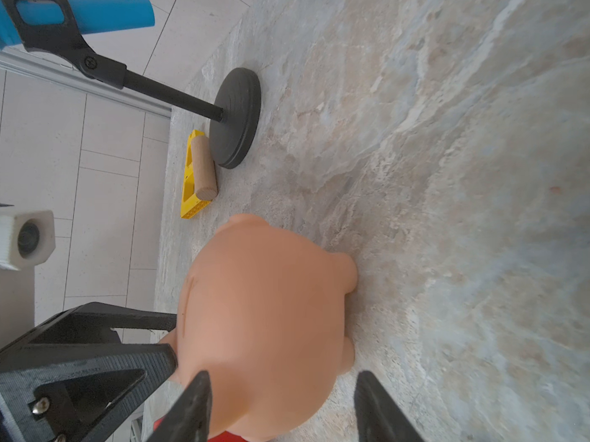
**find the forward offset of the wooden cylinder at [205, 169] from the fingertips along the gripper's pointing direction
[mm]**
323 mm.

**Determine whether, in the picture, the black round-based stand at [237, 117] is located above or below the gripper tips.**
Above.

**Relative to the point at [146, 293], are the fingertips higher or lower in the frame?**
Lower.

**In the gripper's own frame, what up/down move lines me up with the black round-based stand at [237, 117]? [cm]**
Up by 4.2 cm.

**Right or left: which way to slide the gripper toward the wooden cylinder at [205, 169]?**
Left.

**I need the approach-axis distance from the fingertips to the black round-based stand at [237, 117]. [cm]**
28.8 cm.

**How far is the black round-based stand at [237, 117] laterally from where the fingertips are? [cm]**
Left by 5.7 cm.

